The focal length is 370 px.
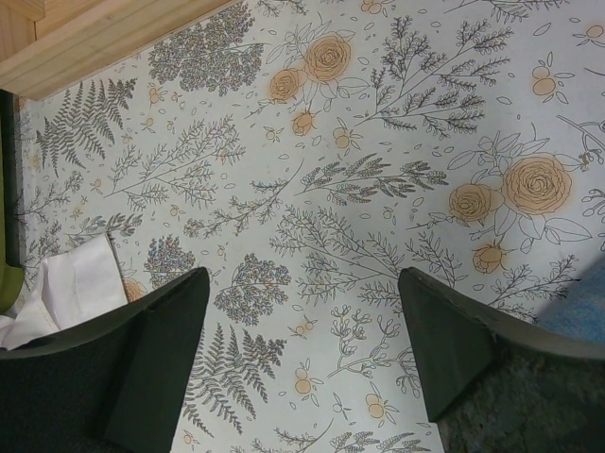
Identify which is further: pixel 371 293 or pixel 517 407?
pixel 371 293

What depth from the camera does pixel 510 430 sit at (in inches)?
2.80

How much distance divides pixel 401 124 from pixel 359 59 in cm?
6.4

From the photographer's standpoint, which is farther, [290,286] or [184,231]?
[184,231]

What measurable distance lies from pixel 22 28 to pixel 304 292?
1.440 ft

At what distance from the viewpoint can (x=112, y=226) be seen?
372 millimetres

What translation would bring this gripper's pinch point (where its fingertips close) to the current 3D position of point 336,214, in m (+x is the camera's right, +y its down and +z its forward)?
(0.024, -0.031, 0.137)

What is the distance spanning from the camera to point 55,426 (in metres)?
0.063

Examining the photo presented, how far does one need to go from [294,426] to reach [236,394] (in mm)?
55

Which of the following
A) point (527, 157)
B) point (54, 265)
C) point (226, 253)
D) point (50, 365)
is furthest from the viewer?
point (54, 265)

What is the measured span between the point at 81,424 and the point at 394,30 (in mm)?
303

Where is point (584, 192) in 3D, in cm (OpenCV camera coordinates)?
(17.4, -2.4, 22.8)

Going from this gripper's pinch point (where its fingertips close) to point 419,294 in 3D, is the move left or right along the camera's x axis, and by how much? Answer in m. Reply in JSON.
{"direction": "right", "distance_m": 0.039}

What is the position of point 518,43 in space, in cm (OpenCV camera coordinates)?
(14.4, -12.7, 24.7)

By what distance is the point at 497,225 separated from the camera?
0.802ft

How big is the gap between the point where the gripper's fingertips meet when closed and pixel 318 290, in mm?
141

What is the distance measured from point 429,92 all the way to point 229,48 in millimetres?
185

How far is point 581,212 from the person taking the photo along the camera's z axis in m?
0.228

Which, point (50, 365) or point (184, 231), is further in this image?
point (184, 231)

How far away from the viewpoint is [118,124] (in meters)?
0.378

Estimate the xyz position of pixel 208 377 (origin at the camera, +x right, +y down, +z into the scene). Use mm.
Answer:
(-84, 127, 318)

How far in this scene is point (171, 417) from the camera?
0.359 feet

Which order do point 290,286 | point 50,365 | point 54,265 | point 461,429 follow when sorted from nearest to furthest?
point 50,365, point 461,429, point 290,286, point 54,265

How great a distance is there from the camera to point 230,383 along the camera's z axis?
12.21 inches

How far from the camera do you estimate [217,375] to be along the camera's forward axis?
31.5 centimetres

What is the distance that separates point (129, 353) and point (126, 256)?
12.20 inches

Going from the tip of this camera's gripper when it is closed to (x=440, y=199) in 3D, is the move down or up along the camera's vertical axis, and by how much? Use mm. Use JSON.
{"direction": "up", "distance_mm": 40}
